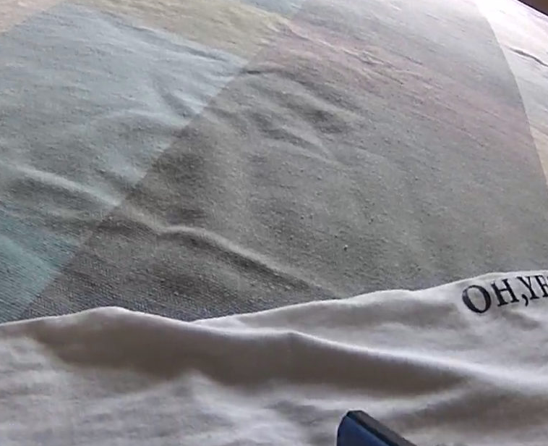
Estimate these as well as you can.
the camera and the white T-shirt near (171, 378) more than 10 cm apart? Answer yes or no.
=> yes
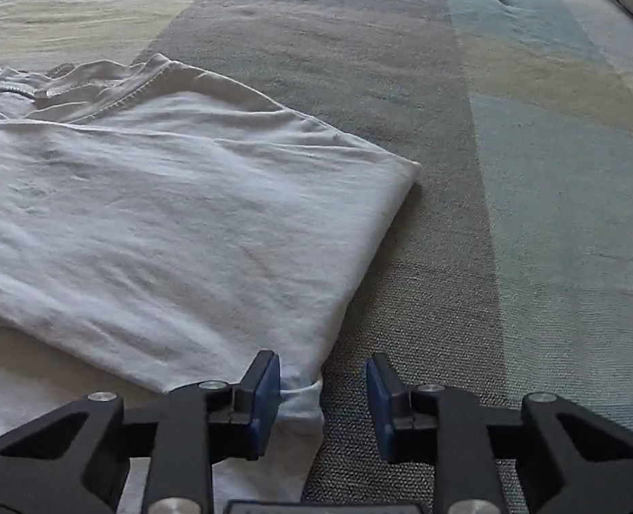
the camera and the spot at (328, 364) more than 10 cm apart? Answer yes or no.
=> yes
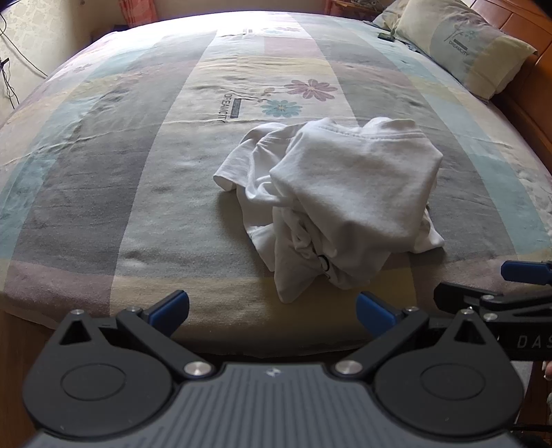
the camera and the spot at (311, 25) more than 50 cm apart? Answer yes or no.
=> yes
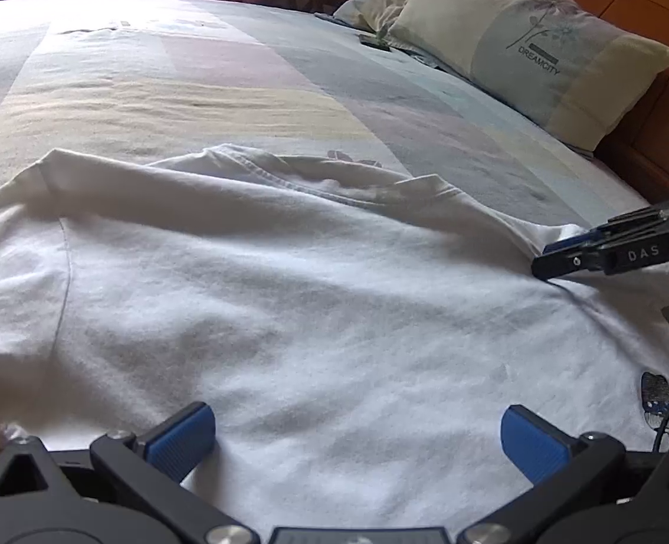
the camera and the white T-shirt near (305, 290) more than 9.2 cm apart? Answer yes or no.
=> yes
